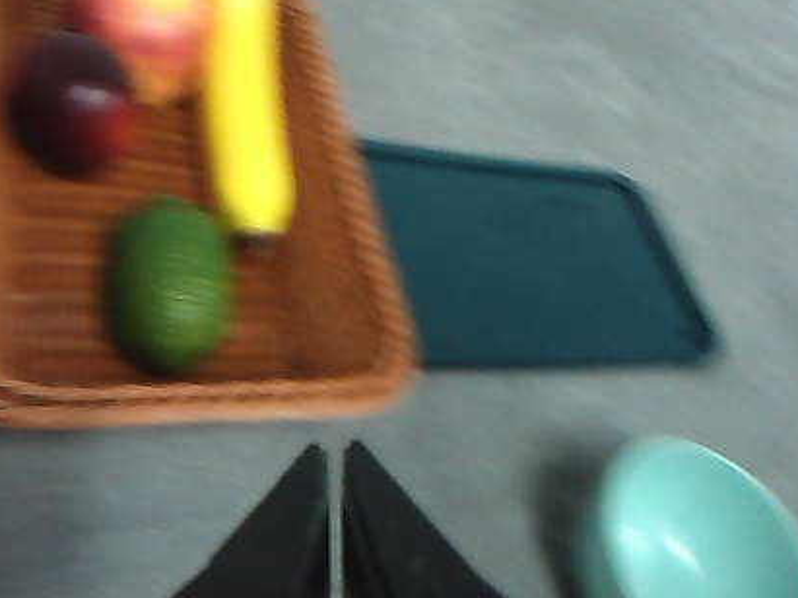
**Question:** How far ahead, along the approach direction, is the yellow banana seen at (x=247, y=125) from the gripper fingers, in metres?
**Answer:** Approximately 0.339 metres.

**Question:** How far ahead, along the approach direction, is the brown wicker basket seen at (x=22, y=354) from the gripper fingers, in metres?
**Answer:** Approximately 0.228 metres.

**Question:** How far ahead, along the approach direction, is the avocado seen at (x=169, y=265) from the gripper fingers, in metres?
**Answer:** Approximately 0.234 metres.

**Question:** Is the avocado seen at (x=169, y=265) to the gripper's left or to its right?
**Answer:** Left, as far as I can tell.

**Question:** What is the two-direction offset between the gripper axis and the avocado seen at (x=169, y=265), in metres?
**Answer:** The alignment correction needed for the avocado seen at (x=169, y=265) in the gripper's frame is 0.070 metres to the left and 0.059 metres down.

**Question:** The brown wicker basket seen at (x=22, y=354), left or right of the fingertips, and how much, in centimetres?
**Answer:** For the brown wicker basket seen at (x=22, y=354): 13.3 centimetres to the left.

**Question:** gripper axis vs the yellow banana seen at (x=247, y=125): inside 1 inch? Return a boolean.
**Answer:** False

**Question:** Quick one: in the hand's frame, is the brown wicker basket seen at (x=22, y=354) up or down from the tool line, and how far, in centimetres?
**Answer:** The up/down offset of the brown wicker basket seen at (x=22, y=354) from the tool axis, in the end effector's frame, is 9.7 centimetres down.

